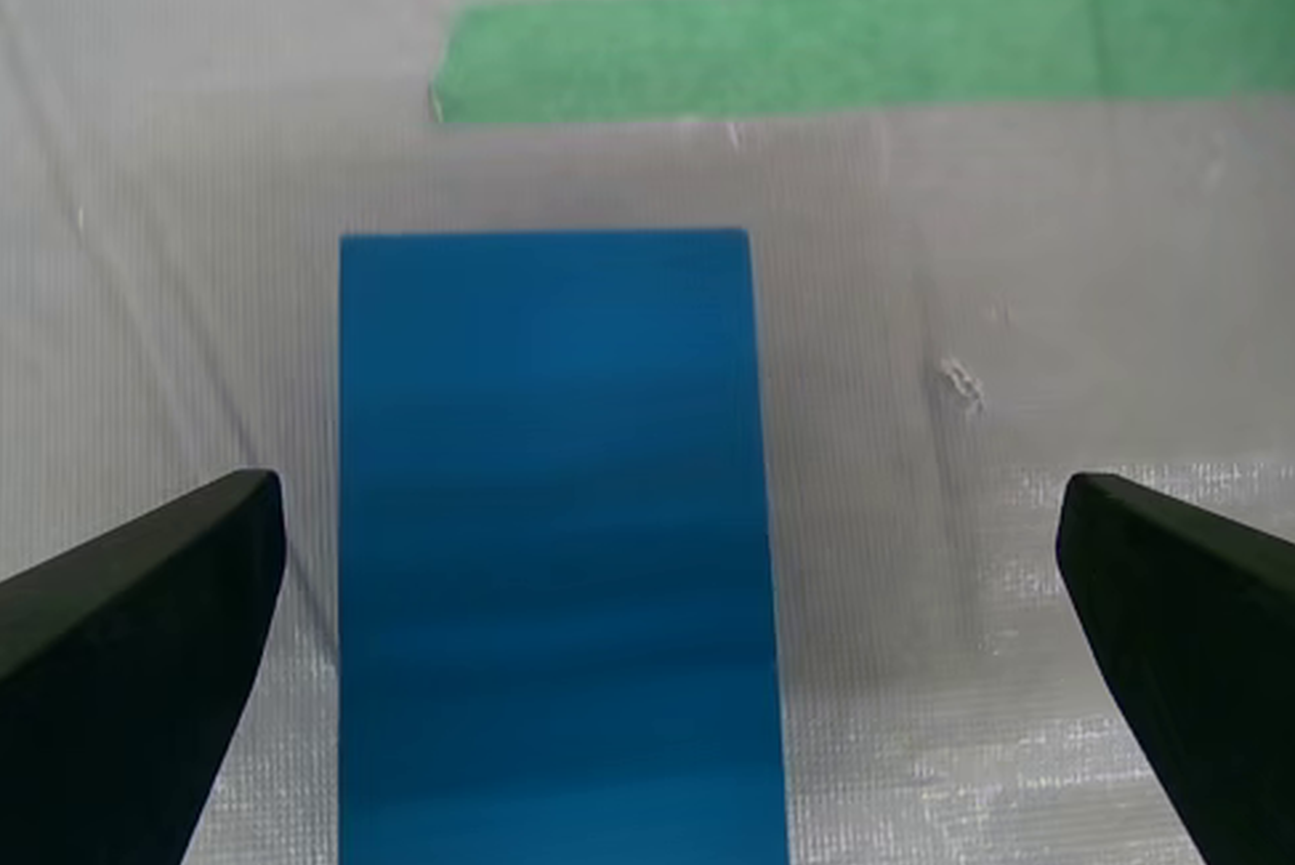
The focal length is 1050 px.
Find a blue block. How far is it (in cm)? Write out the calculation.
Position in the image: (565, 789)
Opposite edges: (341, 602), (772, 602)
Size in the image = 772 − 341 = 431 px
Actual size ≈ 3.9 cm
Distance = focal length × actual size / size in the image = 1050 × 3.9 / 431 = 9.5 cm
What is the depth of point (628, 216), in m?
0.14
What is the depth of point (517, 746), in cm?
9.3
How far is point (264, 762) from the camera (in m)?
0.13
